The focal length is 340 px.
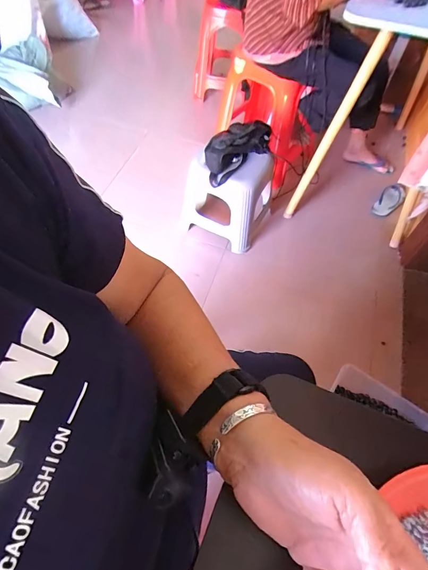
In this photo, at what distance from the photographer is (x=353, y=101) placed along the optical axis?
104.8cm

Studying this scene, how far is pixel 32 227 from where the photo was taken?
187 mm

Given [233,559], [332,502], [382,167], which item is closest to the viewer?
[332,502]

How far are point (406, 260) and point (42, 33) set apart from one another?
7.165 ft

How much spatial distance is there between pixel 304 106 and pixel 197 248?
28.23 inches

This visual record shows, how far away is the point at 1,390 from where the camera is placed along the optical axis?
17.0cm

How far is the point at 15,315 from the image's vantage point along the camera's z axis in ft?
0.57

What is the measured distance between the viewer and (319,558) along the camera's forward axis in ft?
0.72

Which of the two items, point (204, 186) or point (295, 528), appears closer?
point (295, 528)

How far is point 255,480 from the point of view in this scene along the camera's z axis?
214 mm

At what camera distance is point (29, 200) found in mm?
189

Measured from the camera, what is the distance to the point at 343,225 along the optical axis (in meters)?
1.59

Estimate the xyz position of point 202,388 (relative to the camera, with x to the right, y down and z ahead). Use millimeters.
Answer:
(-9, 80, 261)

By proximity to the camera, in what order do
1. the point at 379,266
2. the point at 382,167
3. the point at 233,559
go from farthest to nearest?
the point at 382,167 > the point at 379,266 > the point at 233,559

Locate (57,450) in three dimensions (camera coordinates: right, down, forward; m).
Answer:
(-0.084, 0.089, 0.182)

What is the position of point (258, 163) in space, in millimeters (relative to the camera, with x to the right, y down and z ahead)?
(168, -456, 1265)

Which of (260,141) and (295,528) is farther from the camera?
(260,141)

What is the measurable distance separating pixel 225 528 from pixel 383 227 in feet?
5.01

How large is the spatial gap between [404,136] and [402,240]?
786 mm

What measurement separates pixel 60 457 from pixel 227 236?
1193mm

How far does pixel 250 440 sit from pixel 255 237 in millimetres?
1308

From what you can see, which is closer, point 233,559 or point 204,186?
point 233,559

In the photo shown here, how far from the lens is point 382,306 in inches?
57.15
